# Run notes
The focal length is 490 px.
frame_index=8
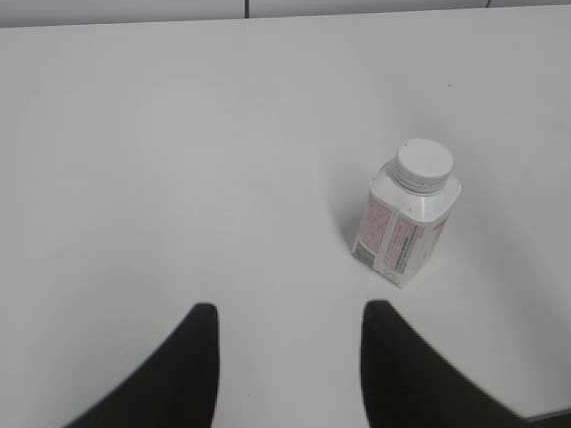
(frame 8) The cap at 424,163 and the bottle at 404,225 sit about 4.6cm from each other.
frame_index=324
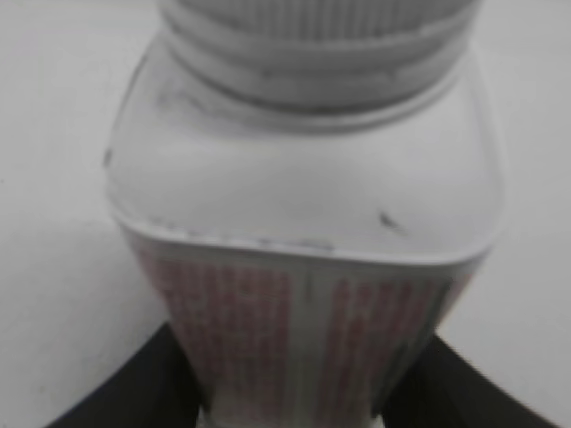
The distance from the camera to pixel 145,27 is 20.8cm.
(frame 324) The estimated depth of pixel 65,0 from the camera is 21.5cm.
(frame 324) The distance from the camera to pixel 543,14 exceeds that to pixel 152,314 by 10.5cm.
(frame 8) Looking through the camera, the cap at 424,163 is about 32.3cm away.
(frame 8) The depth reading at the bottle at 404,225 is 34.2cm.
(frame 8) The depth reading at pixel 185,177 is 47.1cm.
